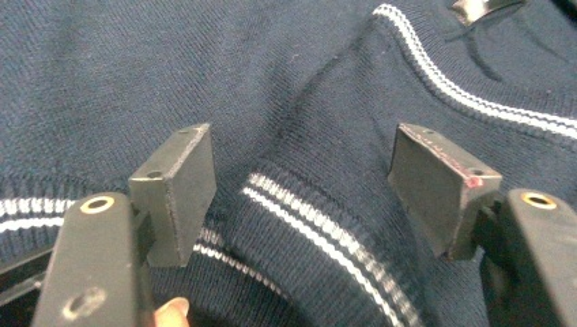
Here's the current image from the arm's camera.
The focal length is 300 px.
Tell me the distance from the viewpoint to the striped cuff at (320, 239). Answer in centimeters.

I'd estimate 9.2 cm.

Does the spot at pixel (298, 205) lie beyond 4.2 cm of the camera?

Yes

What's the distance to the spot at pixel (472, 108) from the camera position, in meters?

Looks like 0.135 m.

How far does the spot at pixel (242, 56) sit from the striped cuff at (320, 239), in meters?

My estimate is 0.093 m.

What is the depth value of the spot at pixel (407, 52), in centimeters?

14.8 cm or so.

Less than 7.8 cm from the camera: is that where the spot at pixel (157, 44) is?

No

